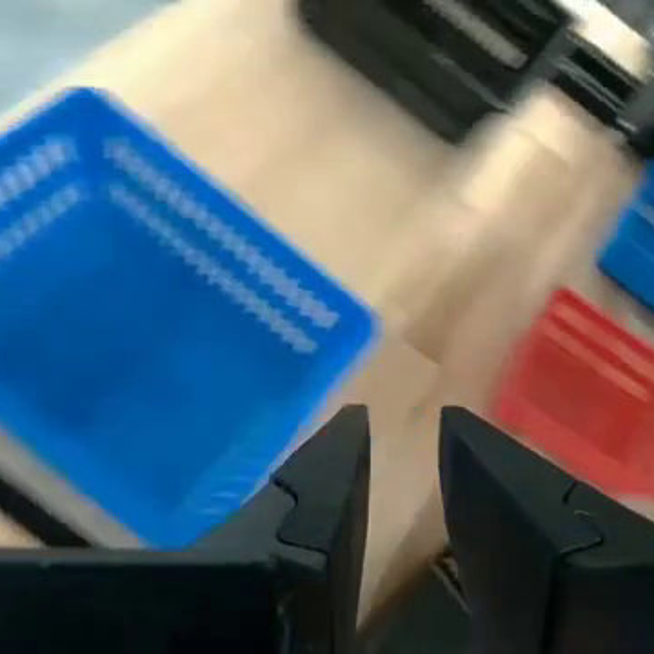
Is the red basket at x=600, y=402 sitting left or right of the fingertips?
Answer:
right
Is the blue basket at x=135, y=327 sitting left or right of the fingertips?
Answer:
left
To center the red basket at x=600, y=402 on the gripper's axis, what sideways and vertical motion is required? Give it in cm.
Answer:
19.6 to the right / 17.5 down
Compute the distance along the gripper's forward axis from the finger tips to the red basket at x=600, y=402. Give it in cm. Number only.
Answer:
36.0
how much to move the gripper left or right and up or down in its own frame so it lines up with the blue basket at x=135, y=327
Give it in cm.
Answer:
10.9 to the left / 3.1 down
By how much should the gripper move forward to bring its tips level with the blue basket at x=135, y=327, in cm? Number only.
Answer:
14.6
